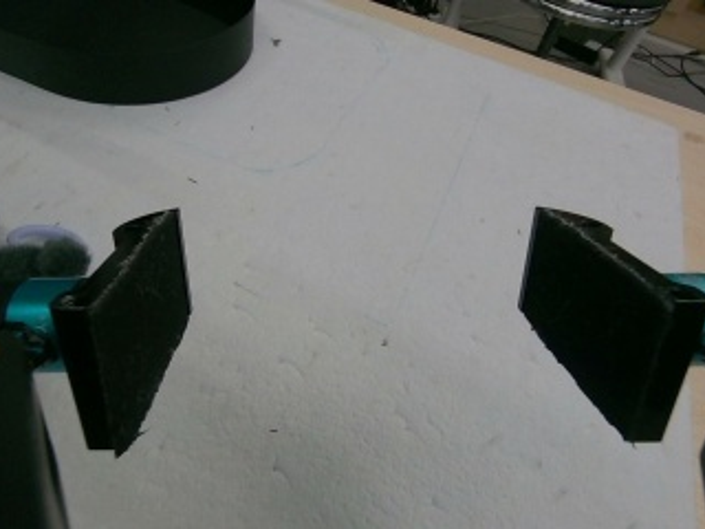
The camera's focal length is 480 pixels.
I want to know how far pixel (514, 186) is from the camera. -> about 271 millimeters
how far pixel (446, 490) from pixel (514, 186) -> about 171 millimeters
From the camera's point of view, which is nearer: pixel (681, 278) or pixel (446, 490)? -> pixel (681, 278)
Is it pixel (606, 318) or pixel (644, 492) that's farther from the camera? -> pixel (644, 492)
